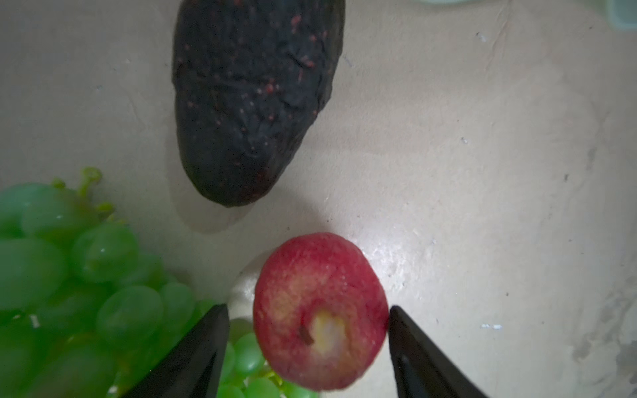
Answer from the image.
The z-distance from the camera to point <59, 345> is 66 millimeters.
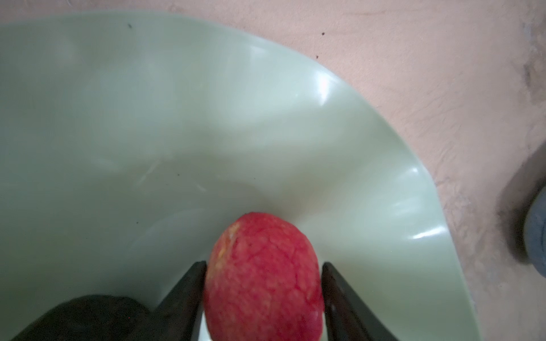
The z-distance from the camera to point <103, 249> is 104 millimeters.
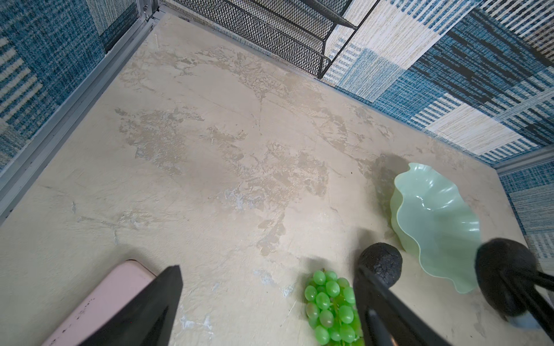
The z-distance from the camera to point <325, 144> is 438 millimeters.
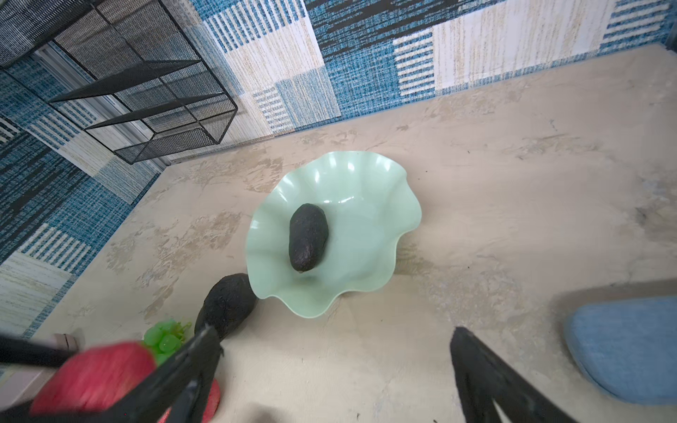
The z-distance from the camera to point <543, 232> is 257 millimeters.
